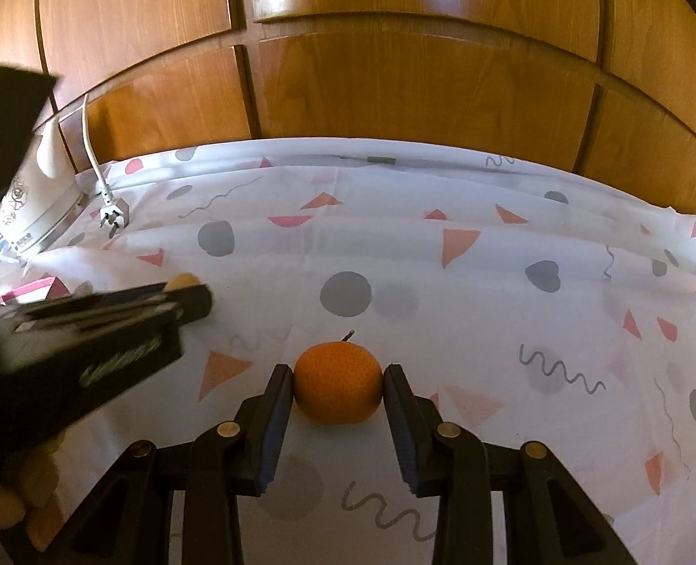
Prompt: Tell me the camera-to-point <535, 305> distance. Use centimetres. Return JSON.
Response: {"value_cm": 16.8}

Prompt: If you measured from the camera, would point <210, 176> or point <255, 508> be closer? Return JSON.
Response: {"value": "point <255, 508>"}

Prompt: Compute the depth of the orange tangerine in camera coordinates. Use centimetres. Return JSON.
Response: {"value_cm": 10.9}

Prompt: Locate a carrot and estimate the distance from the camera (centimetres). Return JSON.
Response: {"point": null, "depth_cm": null}

